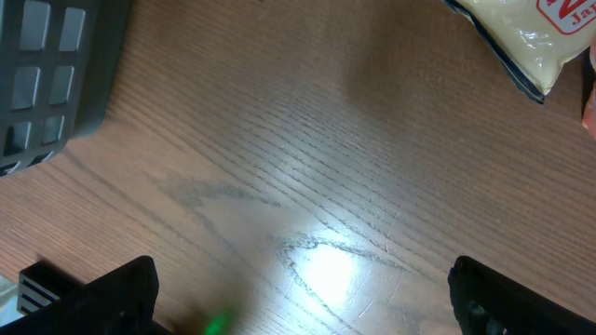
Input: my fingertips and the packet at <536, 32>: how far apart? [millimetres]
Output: Approximately 145 mm
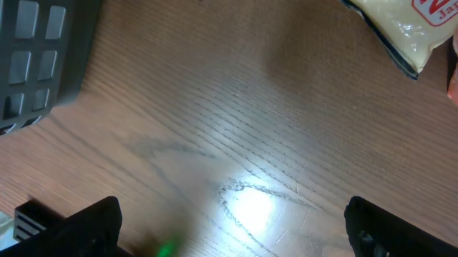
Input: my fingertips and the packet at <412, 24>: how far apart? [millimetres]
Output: Approximately 145 mm
